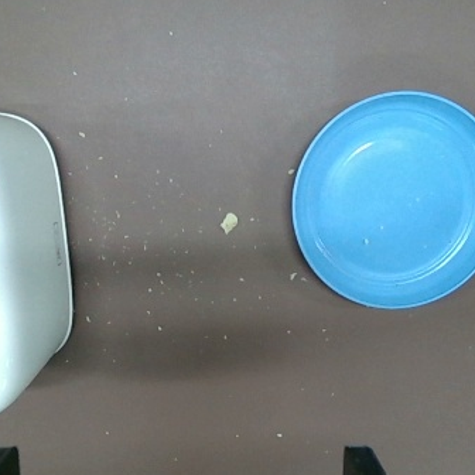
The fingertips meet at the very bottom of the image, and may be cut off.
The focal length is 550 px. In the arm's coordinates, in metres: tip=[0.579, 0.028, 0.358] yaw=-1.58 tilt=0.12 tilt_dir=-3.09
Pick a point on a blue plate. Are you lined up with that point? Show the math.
Blue plate: pixel (400, 191)
Spot straight below the gripper: (204, 237)
Offset right in the image ≈ 0.185 m
Offset up in the image ≈ 0.041 m
Image right, in the arm's axes = (cos(yaw), sin(yaw)) = (cos(-1.58), sin(-1.58)) = (-0.009, -1.000)
Image up, in the arm's axes = (-sin(yaw), cos(yaw)) = (1.000, -0.009)
Move = offset right × image right + offset up × image up = 0.185 × (-0.009, -1.000) + 0.041 × (1.000, -0.009) = (0.039, -0.185) m
Target = tip + move = (0.579, 0.028) + (0.039, -0.185) = (0.618, -0.157) m
Length of the move = √(0.039² + (-0.185)²) = 0.189 m
Lined up (within 0.02 m)? 0.189 ≥ 0.02, so no
